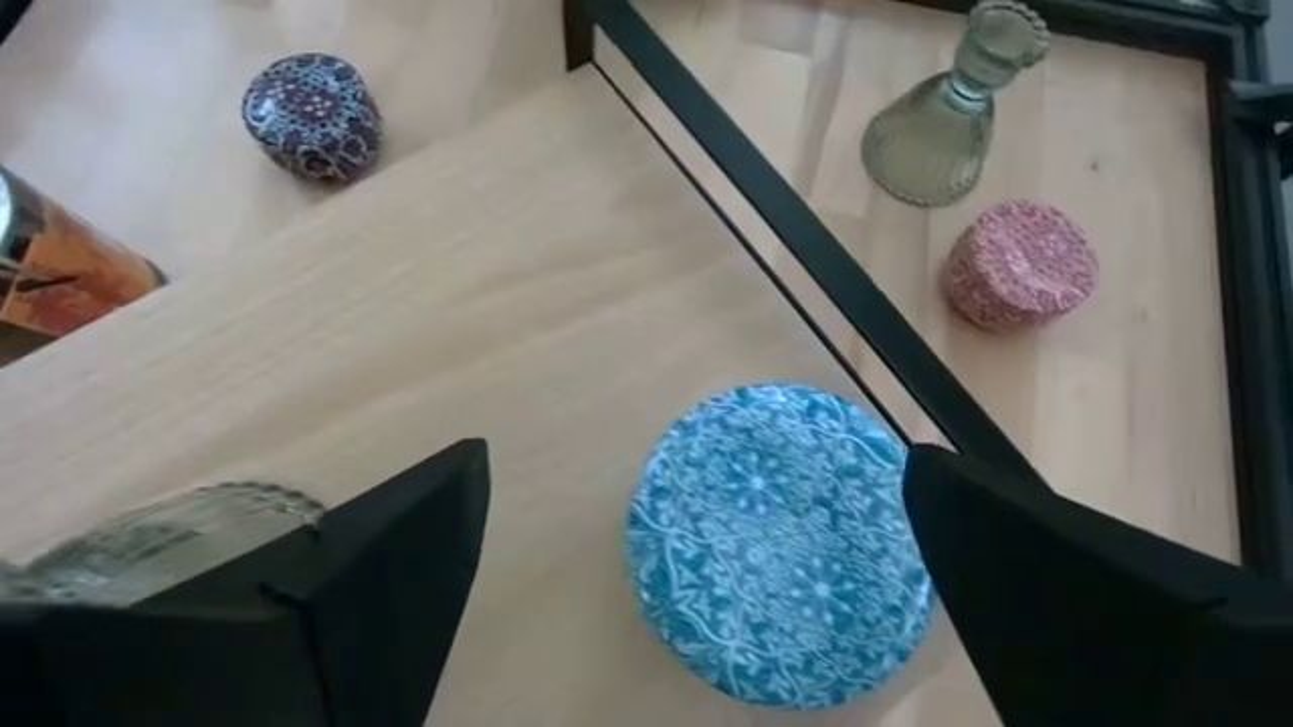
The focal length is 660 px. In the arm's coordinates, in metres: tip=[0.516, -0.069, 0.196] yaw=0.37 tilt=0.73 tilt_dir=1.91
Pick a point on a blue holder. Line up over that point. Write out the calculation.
Blue holder: at (778, 544)
Where the gripper would land: (694, 499)
Gap right in the picture ≈ 0.017 m
Gap up in the picture ≈ -0.009 m
Picture right, in the arm's axes = (cos(yaw), sin(yaw)) = (cos(0.37), sin(0.37)) = (0.932, 0.362)
Picture up, in the arm's axes = (-sin(yaw), cos(yaw)) = (-0.362, 0.932)
Move = gap right · picture right + gap up · picture up = 0.017 · (0.932, 0.362) + (-0.009) · (-0.362, 0.932) = (0.019, -0.002) m
New position = tip + move = (0.516, -0.069) + (0.019, -0.002) = (0.535, -0.071) m
Length of the move = √(0.019² + (-0.002)²) = 0.019 m
Lined up to begin with (within 0.02 m)? 0.019 < 0.02, so yes
